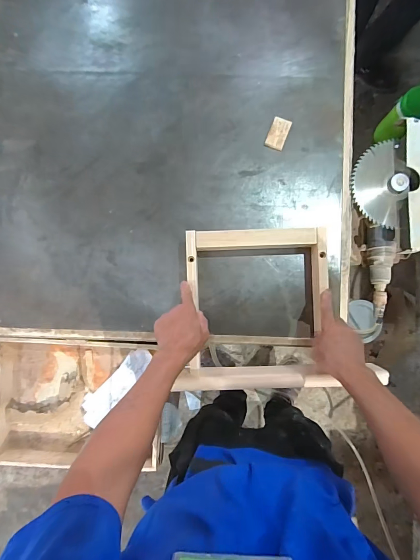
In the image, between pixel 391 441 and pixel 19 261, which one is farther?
pixel 19 261

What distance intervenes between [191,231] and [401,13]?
1.332 metres

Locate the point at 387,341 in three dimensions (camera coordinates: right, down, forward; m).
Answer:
(0.743, 0.262, 1.298)

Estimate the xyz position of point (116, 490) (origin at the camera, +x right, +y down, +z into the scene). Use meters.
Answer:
(-0.106, 0.239, 0.339)

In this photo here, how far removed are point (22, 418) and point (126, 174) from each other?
0.625 metres

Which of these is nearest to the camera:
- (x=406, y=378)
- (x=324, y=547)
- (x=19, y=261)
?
(x=324, y=547)

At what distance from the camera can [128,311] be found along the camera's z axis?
27.11 inches

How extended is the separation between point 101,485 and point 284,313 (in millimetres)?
484

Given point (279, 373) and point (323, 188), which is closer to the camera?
point (279, 373)

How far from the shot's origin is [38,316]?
0.684 metres

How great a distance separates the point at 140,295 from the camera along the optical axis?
0.693 metres

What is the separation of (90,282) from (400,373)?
1413 mm

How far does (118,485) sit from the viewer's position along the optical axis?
0.343 meters

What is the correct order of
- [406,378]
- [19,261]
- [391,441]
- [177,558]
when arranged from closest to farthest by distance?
[177,558] < [391,441] < [19,261] < [406,378]

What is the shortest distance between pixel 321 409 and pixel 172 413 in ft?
2.713

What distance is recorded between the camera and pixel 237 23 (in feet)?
2.467

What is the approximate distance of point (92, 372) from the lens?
2.458 feet

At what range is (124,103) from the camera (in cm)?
72.6

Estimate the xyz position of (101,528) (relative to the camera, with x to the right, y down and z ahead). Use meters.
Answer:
(-0.100, 0.229, 0.272)

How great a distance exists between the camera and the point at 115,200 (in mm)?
710

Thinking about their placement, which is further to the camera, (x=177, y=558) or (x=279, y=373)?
(x=279, y=373)

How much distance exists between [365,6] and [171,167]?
1.143m

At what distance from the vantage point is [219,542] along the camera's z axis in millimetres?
287
